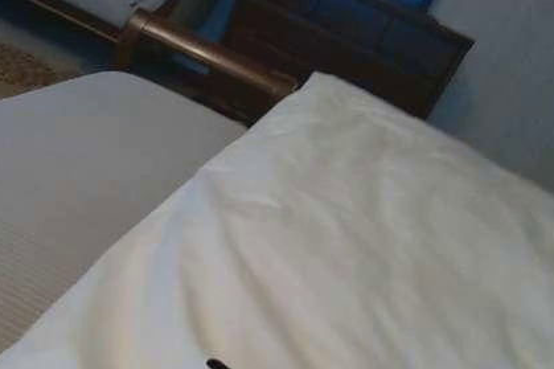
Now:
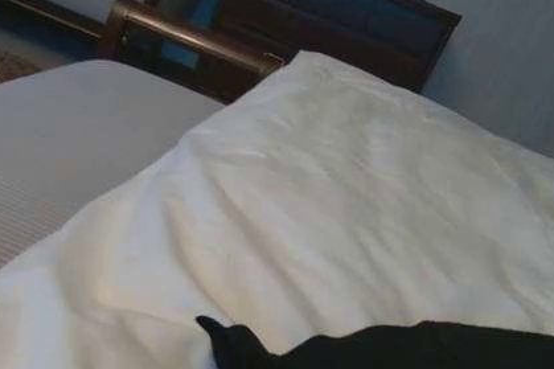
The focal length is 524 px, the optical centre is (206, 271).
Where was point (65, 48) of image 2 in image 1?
[79, 48]
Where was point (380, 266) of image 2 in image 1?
[390, 338]
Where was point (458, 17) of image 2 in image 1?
[470, 42]
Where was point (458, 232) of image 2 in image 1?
[466, 292]
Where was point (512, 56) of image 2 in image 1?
[522, 81]
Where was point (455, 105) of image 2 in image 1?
[463, 126]
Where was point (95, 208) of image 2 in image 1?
[111, 261]
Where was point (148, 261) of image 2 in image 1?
[165, 338]
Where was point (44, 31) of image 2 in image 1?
[57, 29]
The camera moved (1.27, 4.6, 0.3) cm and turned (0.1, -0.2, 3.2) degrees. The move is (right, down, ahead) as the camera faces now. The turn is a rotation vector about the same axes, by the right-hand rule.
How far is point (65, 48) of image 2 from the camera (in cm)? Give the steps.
In image 1: (79, 48)
Lens distortion: small
With the camera's turn undone = (79, 48) rotated by (-0.1, 0.2, -3.2) degrees = (69, 57)
Disparity in y = 57 − 48 = 9 px, too small to triangulate
Depth ≈ 294.2 cm
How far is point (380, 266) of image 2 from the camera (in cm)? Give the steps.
In image 1: (390, 338)
Lens distortion: small
With the camera's turn undone = (390, 338) rotated by (-0.1, 0.2, -3.2) degrees = (396, 329)
Disparity in y = 329 − 266 = 63 px
Pixels from centre = 329 − 271 = 58 px
Depth = (focal length × move down − pixels from centre × move ahead) / disparity = (524 × 4.6 − 58 × 0.3) / 63 = (2410.4 − 17.4) / 63 = 2393 / 63 = 38.0 cm
